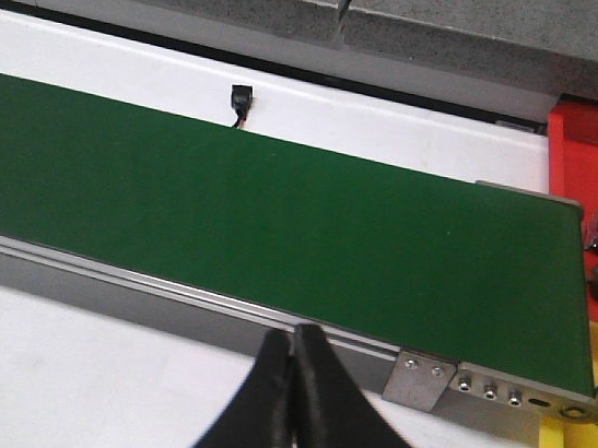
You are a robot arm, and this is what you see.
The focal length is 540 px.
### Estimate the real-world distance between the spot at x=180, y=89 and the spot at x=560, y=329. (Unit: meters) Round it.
roughly 0.42 meters

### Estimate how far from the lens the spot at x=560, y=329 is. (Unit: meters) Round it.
roughly 0.33 meters

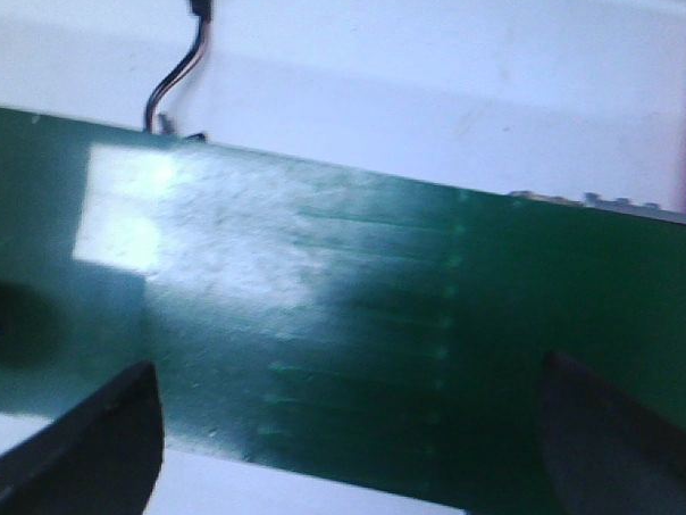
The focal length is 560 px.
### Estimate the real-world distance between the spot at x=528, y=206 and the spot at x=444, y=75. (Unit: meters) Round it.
roughly 0.12 meters

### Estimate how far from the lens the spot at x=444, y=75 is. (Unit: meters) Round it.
roughly 0.34 meters

